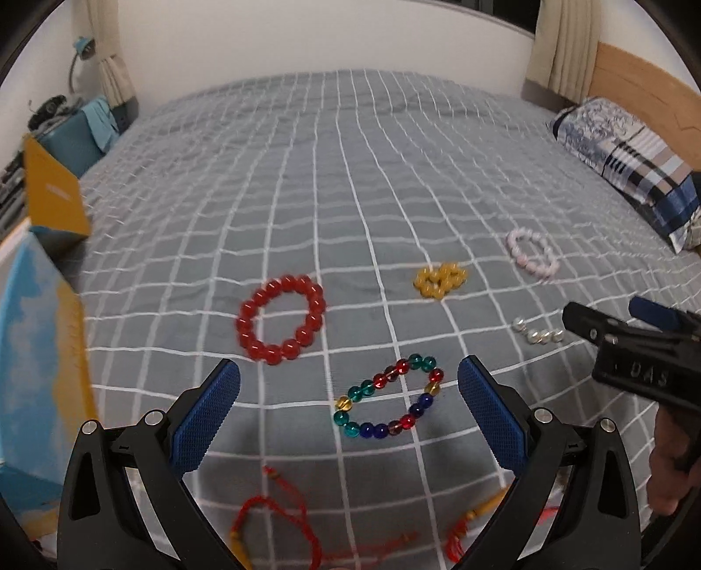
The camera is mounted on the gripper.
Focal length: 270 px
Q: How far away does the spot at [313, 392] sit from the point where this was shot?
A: Roughly 16.7 centimeters.
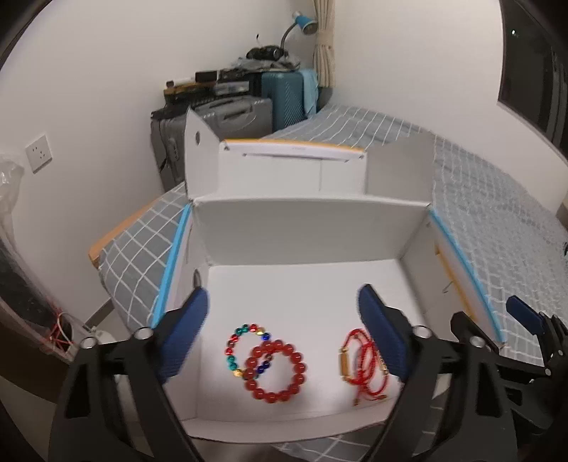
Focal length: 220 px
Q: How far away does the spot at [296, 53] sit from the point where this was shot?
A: Roughly 93.6 centimeters.
